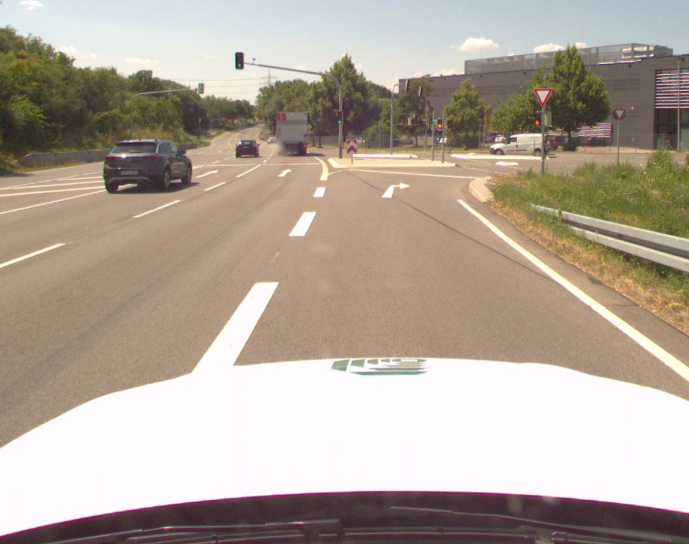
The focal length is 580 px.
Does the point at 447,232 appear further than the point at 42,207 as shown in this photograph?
No

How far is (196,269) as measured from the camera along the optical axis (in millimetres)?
7062

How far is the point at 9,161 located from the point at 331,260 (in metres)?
31.9

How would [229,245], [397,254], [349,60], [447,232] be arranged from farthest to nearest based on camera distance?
1. [349,60]
2. [447,232]
3. [229,245]
4. [397,254]

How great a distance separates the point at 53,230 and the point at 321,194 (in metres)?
7.23

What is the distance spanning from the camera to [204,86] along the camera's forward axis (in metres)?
55.5

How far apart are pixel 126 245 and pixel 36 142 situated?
34110 mm

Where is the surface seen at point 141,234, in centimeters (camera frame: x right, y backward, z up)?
(-326, -971, 64)

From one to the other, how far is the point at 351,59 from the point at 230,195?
57237mm

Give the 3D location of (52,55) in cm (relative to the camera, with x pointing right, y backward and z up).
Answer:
(-3041, -5883, 2207)

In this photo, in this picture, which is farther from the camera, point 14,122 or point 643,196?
point 14,122

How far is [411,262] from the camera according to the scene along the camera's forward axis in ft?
23.6

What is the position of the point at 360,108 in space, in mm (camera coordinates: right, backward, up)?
(1926, -65992, 18628)

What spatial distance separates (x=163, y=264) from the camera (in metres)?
7.44

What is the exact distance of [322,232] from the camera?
9.55 meters

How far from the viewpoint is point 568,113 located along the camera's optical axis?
50.2 m

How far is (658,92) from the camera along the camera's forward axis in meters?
68.3

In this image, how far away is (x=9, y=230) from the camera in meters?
10.4

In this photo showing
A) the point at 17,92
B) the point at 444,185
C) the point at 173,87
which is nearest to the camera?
the point at 444,185

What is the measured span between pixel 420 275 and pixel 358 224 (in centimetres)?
391

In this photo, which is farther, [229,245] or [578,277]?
[229,245]

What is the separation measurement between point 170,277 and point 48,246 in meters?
3.15

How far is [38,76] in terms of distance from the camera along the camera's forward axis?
4099cm
